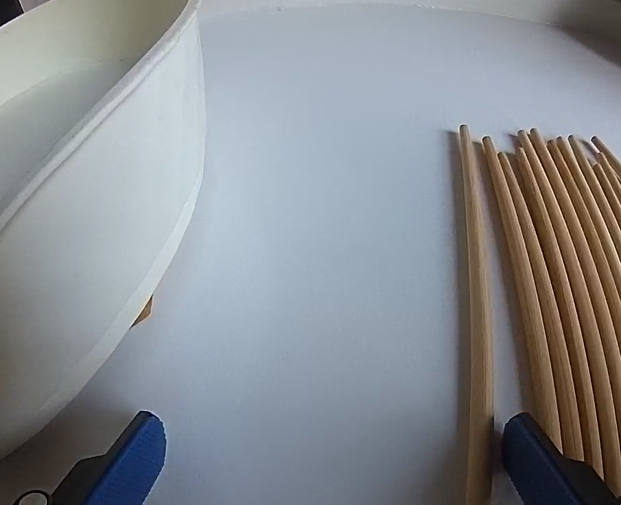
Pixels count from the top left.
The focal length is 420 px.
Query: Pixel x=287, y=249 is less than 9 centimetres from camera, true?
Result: No.
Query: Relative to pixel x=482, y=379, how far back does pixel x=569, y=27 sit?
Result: My estimate is 17 centimetres.
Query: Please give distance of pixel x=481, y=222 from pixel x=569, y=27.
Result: Just about 28 centimetres.
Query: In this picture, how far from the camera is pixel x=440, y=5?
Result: The camera is 30 centimetres from pixel x=440, y=5.
